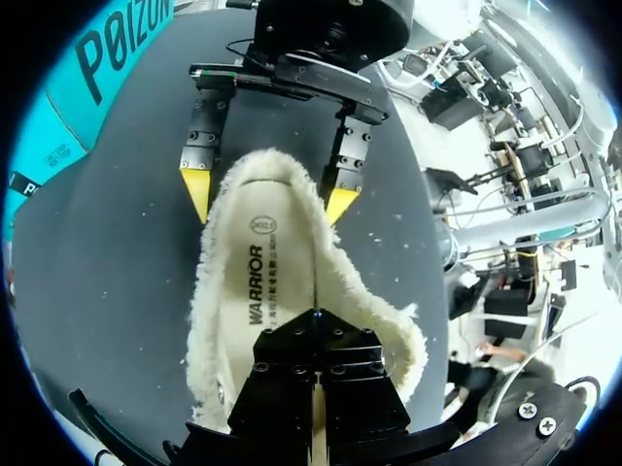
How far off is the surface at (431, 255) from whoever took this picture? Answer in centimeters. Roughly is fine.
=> 23 cm
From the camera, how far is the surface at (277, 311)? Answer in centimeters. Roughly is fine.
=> 12 cm
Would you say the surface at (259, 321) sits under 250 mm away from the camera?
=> yes
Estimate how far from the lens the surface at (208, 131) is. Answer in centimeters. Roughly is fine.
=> 9 cm
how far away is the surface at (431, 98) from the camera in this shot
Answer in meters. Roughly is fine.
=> 1.43 m
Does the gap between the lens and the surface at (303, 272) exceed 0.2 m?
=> no
